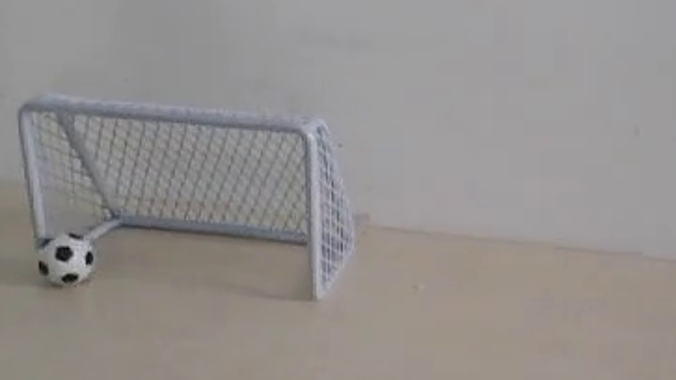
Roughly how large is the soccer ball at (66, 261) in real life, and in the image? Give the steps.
True size ≈ 3.5 cm
Edges: (66, 235), (66, 285)
Size in the image = 285 − 235 = 50 px
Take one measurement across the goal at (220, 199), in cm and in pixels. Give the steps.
True size ≈ 22.0 cm
Edges: (26, 182), (350, 211)
Size in the image = √((350 − 26)² + (211 − 182)²) = 325 px
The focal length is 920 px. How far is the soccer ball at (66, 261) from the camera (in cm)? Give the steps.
Depth = focal length × true size / size in the image = 920 × 3.5 / 50 = 64.4 cm
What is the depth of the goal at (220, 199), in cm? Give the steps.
Depth = focal length × true size / size in the image = 920 × 22.0 / 325 = 62.3 cm
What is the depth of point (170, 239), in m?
0.71
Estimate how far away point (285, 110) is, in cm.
71.8
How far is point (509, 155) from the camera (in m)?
0.69
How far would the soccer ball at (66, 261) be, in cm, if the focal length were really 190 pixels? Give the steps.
Depth = focal length × true size / size in the image = 190 × 3.5 / 50 = 13.3 cm
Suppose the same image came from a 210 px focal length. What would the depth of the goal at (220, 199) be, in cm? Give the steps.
Depth = focal length × true size / size in the image = 210 × 22.0 / 325 = 14.2 cm
